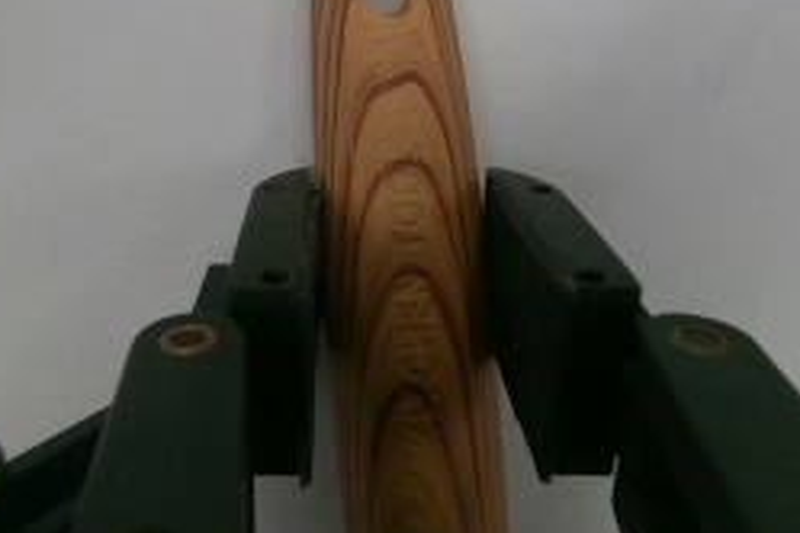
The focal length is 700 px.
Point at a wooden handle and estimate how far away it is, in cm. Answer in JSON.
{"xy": [419, 444], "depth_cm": 8.3}
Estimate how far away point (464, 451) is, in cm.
8.4
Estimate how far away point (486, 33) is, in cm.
10.8
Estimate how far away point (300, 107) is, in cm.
10.5
